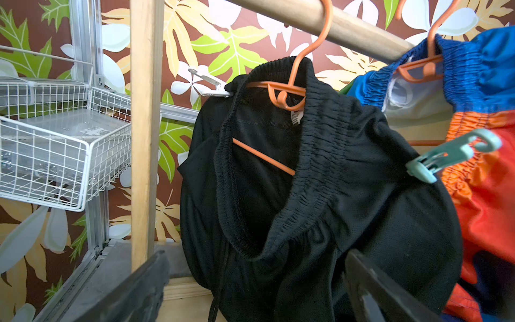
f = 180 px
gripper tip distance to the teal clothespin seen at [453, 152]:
5.6 in
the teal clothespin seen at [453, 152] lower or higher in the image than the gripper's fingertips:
higher
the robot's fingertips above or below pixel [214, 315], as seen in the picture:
above
